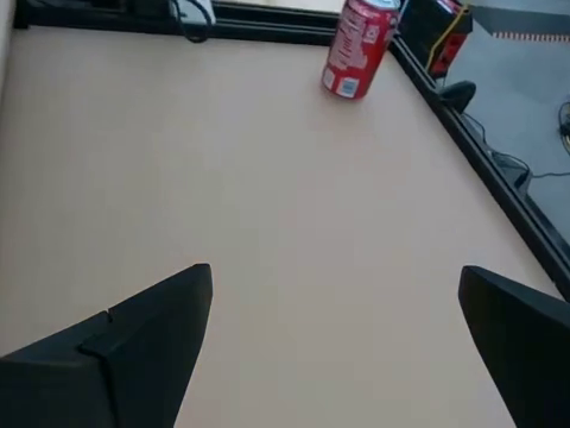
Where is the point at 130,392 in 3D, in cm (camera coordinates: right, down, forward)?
(-2.7, 3.1, 6.6)

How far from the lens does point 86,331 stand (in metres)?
0.067

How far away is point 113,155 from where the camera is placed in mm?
366

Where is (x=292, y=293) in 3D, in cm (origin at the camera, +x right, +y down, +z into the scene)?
(0.7, 6.5, 31.4)

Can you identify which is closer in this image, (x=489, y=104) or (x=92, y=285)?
(x=92, y=285)

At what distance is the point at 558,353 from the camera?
6.8cm

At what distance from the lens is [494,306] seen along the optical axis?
0.284 ft

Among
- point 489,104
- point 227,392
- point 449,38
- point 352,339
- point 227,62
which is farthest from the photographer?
point 489,104

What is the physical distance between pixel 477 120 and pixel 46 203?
7.915 ft

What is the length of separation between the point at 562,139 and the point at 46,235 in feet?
9.193

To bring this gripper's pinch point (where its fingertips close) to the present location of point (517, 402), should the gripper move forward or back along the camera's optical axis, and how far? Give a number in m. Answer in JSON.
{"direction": "back", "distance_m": 0.029}

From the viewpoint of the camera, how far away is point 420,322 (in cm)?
31.9

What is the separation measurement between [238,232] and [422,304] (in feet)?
0.571

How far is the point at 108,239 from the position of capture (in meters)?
0.311

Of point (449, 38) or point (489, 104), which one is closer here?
point (449, 38)

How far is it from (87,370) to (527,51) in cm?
382.2

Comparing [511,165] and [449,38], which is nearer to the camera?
[511,165]

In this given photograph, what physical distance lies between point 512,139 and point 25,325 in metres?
2.499

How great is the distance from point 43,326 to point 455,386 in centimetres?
30.3

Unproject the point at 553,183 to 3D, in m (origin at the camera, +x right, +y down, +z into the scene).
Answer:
(1.454, -0.164, 1.996)

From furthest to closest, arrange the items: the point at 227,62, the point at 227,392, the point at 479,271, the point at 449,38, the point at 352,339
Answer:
the point at 449,38 → the point at 227,62 → the point at 352,339 → the point at 227,392 → the point at 479,271

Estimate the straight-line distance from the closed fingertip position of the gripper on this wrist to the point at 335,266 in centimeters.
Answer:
23.3

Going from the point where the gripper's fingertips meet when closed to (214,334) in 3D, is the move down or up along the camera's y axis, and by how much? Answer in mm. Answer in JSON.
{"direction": "down", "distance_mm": 68}

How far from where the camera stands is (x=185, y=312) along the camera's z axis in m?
0.087

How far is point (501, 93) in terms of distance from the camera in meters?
2.505

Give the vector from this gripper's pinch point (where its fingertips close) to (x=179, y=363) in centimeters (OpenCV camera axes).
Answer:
(-3.8, 1.3, -2.3)

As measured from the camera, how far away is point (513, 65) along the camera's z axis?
281.3cm
